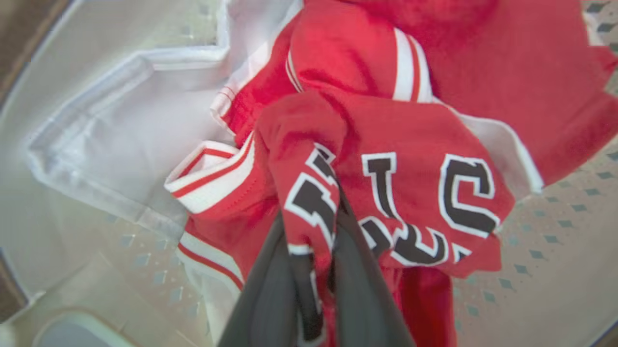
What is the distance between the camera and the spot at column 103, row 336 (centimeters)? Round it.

9 cm

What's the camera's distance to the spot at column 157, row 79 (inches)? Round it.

4 in

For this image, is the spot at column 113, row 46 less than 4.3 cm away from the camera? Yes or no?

no

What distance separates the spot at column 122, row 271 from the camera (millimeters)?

104 mm

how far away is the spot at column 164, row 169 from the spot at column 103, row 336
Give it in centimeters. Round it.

7 cm

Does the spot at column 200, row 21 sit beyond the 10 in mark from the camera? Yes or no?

no

